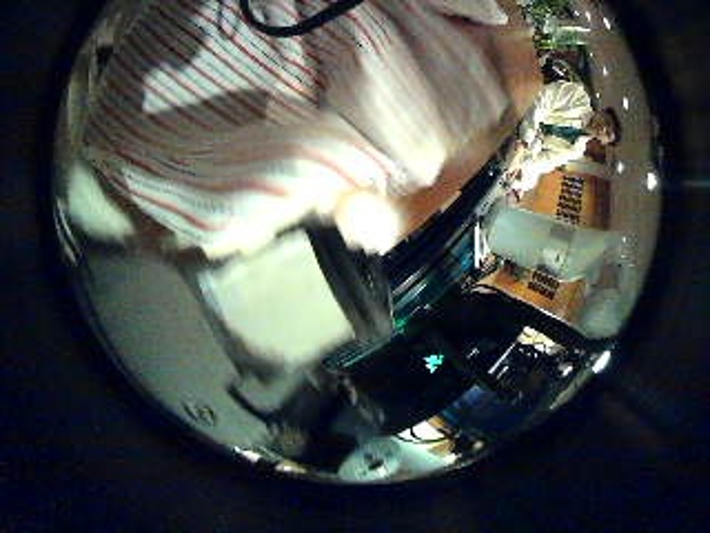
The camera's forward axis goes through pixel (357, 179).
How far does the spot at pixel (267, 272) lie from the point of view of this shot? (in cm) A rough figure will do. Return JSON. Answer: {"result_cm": 6}
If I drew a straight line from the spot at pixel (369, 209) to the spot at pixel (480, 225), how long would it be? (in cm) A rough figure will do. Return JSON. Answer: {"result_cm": 26}
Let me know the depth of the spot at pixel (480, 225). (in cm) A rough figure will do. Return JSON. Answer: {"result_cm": 24}
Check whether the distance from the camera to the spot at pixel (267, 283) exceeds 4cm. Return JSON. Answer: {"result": true}
